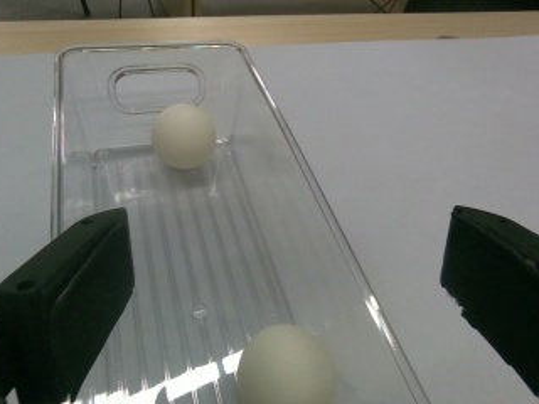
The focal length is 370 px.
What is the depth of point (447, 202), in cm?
25.7
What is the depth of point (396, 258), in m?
0.22
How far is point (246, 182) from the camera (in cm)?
24.4
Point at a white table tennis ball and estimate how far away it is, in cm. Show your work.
Pixel: (182, 128)
Opposite edges: (183, 105), (183, 169)
Apparent span = 169 − 105 = 64 px
True span ≈ 3.9 cm
Depth = focal length × true span / apparent span = 370 × 3.9 / 64 = 22.5 cm
